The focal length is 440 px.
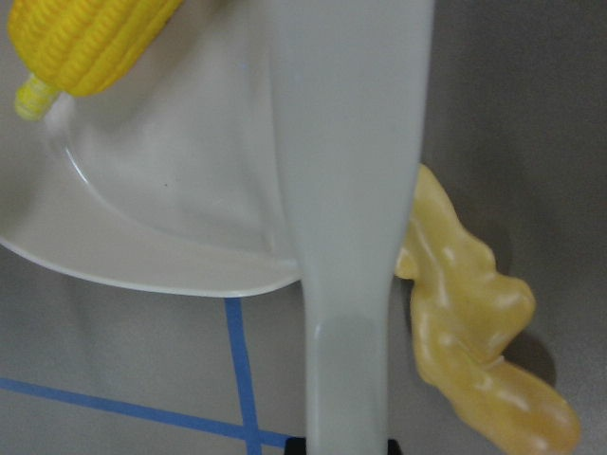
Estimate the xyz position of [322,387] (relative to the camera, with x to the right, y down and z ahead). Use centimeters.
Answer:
(0.5, 4.6, 12.5)

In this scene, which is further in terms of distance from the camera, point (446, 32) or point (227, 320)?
point (227, 320)

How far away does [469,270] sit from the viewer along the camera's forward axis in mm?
164

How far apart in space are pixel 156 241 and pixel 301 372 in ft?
0.346

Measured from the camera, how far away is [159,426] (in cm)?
29.1

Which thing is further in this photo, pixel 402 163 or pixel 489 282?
pixel 489 282

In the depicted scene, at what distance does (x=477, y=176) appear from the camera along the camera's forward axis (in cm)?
17.5

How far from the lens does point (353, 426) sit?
125 mm

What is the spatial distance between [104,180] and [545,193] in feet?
0.712

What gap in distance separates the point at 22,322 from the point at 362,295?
293 millimetres

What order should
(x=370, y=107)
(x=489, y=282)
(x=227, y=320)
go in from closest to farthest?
(x=370, y=107)
(x=489, y=282)
(x=227, y=320)

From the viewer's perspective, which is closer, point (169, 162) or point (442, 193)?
point (442, 193)

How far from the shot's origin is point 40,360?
1.041ft

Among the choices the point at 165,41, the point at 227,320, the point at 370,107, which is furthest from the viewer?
the point at 227,320

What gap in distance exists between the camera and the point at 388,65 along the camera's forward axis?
0.113 m

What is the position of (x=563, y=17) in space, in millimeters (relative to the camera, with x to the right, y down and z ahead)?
(90, -73, 152)

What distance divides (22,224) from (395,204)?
194 mm

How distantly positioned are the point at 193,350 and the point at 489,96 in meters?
0.207

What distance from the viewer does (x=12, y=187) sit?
22.6 centimetres

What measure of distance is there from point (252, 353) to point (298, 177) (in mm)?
153

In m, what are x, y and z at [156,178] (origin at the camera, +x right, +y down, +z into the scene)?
(-0.078, -0.025, 0.231)

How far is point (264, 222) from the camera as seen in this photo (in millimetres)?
214

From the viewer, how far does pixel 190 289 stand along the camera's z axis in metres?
0.200
